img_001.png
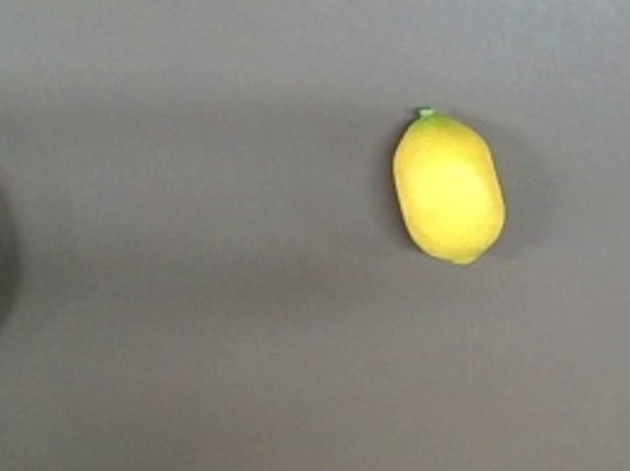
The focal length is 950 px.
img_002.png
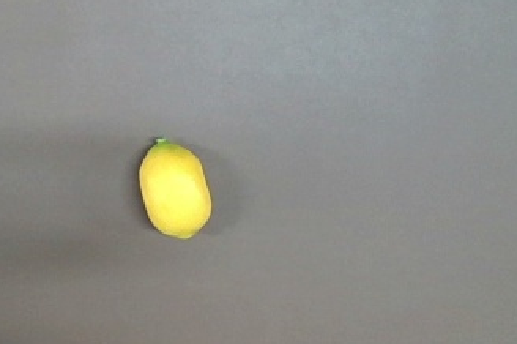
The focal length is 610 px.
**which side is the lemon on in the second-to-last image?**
Right

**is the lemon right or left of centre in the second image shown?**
Left

